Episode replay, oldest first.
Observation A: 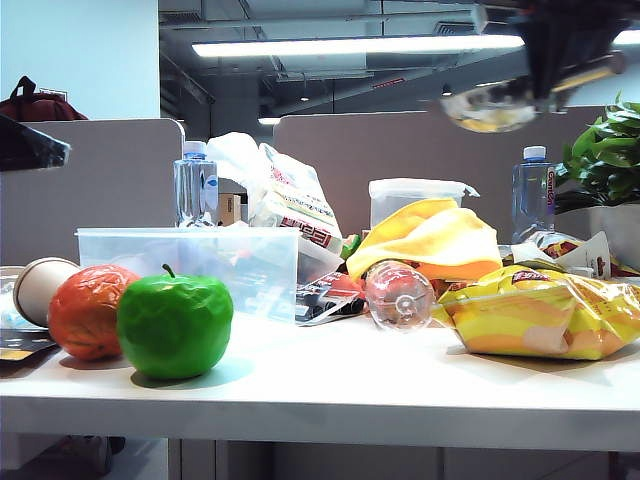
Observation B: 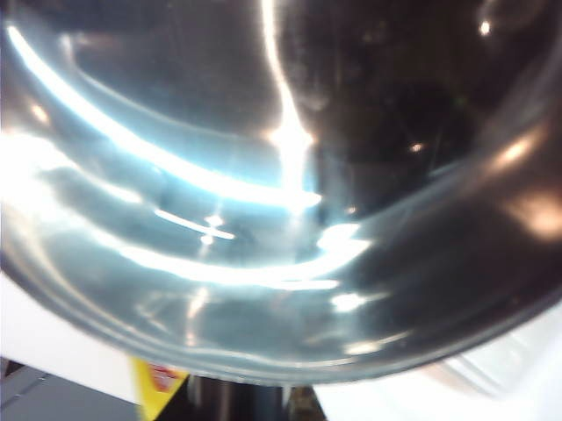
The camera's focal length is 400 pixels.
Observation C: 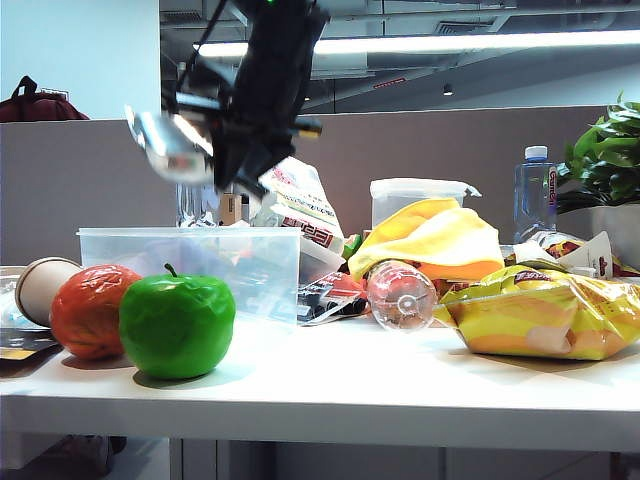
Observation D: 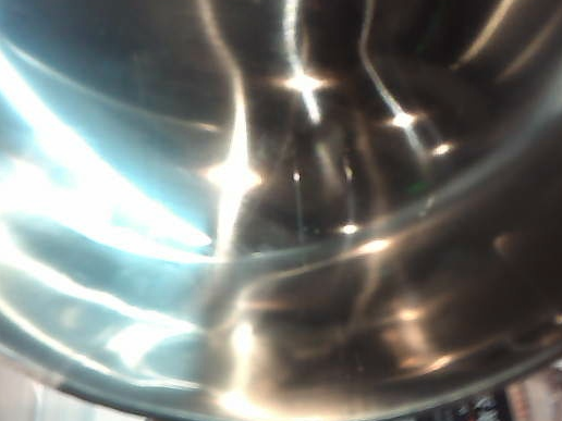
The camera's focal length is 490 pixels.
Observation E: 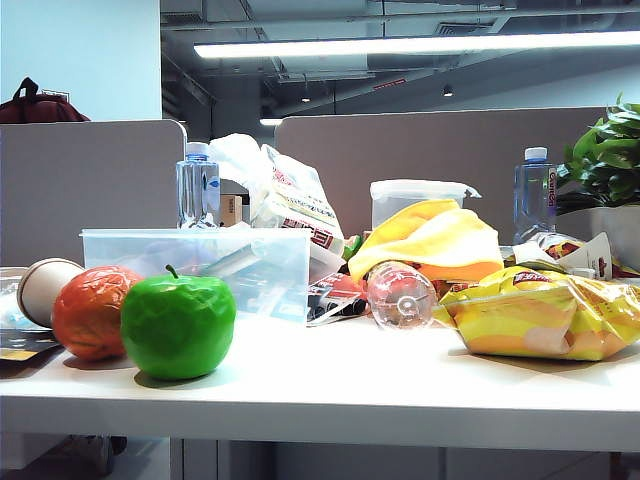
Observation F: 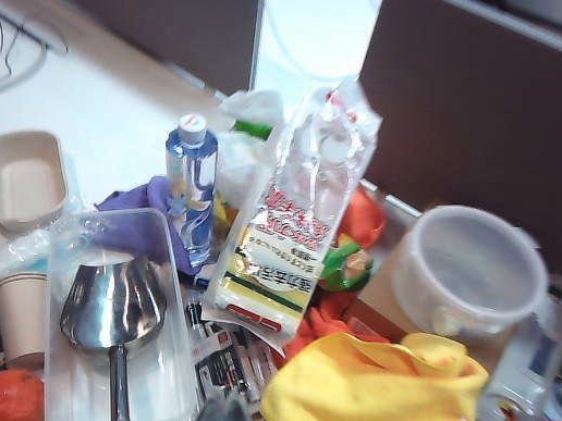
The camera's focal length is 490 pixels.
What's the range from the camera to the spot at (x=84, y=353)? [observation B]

Approximately 32.3 cm

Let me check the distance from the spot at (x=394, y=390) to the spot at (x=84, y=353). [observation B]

Approximately 25.4 cm

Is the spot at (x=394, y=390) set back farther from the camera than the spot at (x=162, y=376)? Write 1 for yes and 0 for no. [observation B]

1

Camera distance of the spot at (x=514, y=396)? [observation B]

Approximately 33.4 cm

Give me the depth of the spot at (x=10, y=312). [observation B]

Approximately 31.8 cm

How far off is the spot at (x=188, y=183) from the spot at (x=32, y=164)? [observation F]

Approximately 35.0 cm

